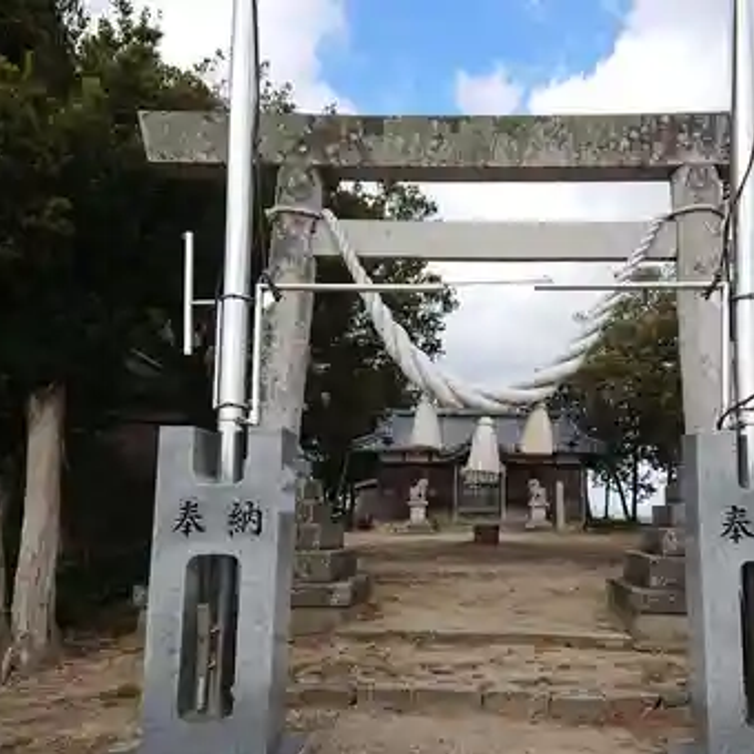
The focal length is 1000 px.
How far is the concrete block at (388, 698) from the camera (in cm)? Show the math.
Edges: (354, 695), (415, 702)
Real size ~ 42.0 cm
Size in the image = sqrt((415 - 354)**2 + (702 - 695)**2) = 61 px
Distance from the camera = focal length * real size / size in the image = 1000 * 42.0 / 61 = 688.5 cm
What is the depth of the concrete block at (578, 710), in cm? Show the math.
Edges: (547, 707), (608, 707)
Real size ~ 40.5 cm
Size in the image = 608 - 547 = 61 px
Distance from the camera = focal length * real size / size in the image = 1000 * 40.5 / 61 = 663.9 cm
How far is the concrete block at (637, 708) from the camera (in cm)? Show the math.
Edges: (603, 710), (662, 708)
Real size ~ 38.9 cm
Size in the image = sqrt((662 - 603)**2 + (710 - 708)**2) = 59 px
Distance from the camera = focal length * real size / size in the image = 1000 * 38.9 / 59 = 659.3 cm
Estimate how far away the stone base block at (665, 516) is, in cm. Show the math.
Edges: (651, 515), (684, 515)
Real size ~ 31.3 cm
Size in the image = 684 - 651 = 33 px
Distance from the camera = focal length * real size / size in the image = 1000 * 31.3 / 33 = 948.5 cm
